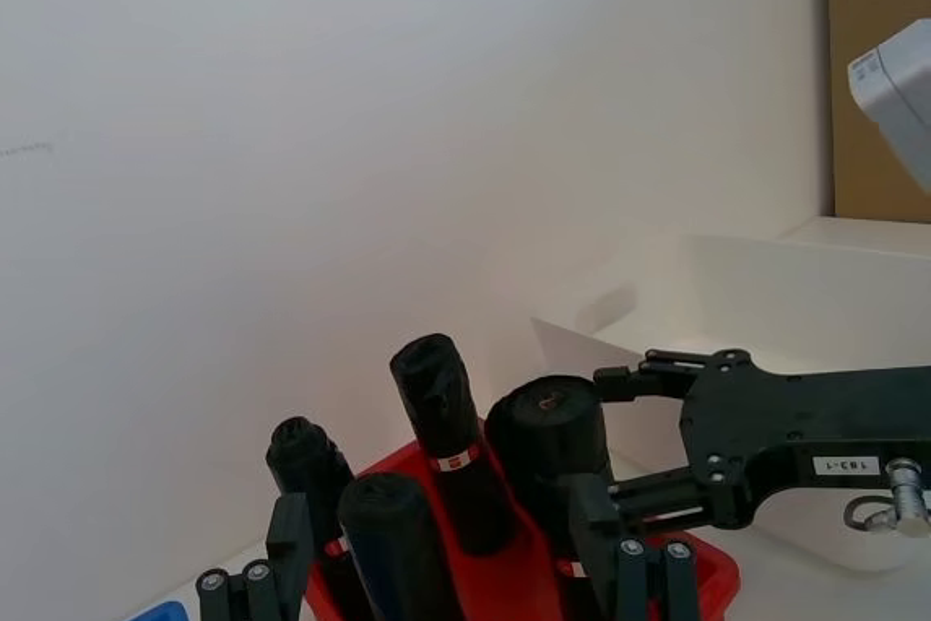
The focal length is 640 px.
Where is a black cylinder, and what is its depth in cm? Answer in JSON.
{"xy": [431, 376], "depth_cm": 38.9}
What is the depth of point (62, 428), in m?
0.447
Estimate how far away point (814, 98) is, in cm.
78.5
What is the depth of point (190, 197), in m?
0.466
